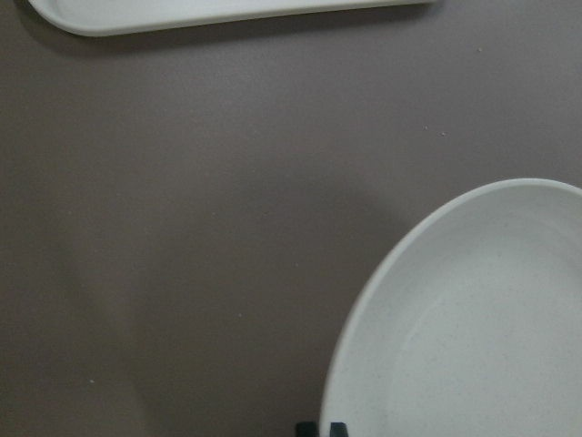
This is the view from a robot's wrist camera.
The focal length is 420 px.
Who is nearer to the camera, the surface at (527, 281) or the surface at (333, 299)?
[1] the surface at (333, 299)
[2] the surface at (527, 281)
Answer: [2] the surface at (527, 281)
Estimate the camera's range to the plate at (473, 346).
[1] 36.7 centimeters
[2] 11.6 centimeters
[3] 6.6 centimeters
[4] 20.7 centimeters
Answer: [4] 20.7 centimeters
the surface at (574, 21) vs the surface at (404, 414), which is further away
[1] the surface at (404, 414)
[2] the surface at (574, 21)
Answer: [2] the surface at (574, 21)
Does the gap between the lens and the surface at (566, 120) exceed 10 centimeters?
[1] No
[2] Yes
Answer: [2] Yes
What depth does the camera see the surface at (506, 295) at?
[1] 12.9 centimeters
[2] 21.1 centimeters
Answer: [2] 21.1 centimeters
